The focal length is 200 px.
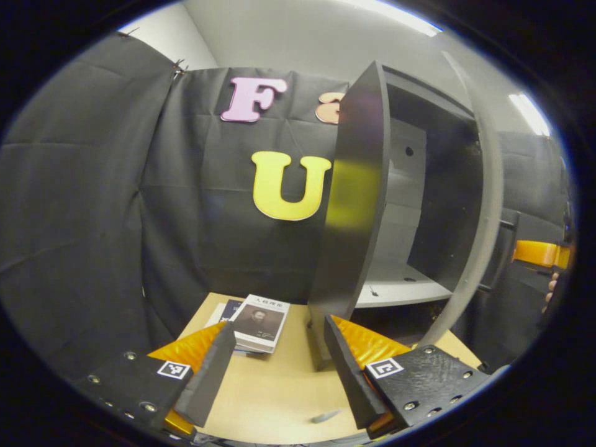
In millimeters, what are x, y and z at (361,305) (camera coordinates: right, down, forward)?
(153, 214, 414)

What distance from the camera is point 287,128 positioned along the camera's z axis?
2.767 feet

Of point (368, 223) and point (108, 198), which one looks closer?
point (368, 223)

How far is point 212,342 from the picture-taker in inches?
3.77

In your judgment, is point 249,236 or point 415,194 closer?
point 415,194

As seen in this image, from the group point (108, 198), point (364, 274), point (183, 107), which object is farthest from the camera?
point (183, 107)

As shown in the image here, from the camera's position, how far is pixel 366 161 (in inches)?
14.27

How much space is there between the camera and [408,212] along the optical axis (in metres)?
0.673

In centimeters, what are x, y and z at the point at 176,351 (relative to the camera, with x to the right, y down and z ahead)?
(-6.9, 8.6, 7.6)

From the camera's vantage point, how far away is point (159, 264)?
77.3cm

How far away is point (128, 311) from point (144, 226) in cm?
52.4

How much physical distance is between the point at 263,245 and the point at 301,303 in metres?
0.424

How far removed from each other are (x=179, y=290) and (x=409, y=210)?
1133 mm

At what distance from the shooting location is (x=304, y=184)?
2.891ft

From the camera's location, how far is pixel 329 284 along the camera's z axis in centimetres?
48.4

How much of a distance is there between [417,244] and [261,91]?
1091 millimetres

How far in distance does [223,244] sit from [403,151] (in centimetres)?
87.8

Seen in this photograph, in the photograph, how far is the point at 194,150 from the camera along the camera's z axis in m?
0.764

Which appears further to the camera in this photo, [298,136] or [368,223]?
[298,136]

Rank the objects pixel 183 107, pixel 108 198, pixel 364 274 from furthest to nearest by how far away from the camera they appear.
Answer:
pixel 183 107
pixel 108 198
pixel 364 274

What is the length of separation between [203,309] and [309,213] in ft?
2.269

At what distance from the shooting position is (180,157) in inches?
29.58

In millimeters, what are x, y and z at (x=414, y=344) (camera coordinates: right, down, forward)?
(422, 466, 474)
